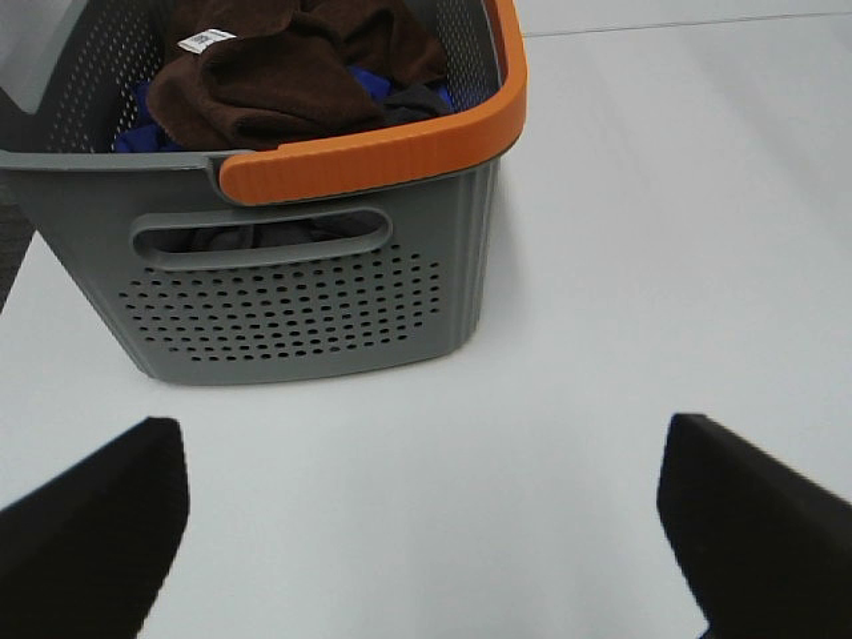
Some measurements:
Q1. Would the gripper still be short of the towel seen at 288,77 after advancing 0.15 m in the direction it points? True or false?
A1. true

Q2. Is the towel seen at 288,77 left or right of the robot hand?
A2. left

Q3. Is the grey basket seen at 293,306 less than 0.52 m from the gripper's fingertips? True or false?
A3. true

